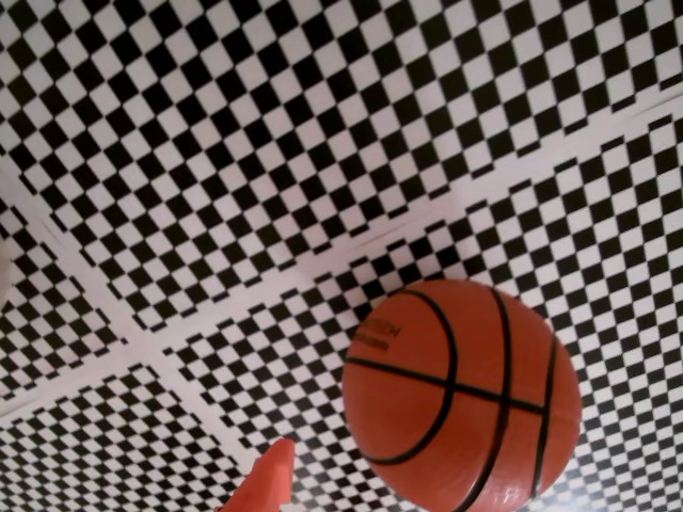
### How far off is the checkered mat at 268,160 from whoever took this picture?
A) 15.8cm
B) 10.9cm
B)

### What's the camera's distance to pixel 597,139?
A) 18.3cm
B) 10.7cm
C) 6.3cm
B)

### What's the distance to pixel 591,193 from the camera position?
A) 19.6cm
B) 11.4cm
B)

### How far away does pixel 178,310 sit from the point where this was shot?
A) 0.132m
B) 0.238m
A)

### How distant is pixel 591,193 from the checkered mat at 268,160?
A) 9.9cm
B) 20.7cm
A)

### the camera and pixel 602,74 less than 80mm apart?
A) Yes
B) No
B)

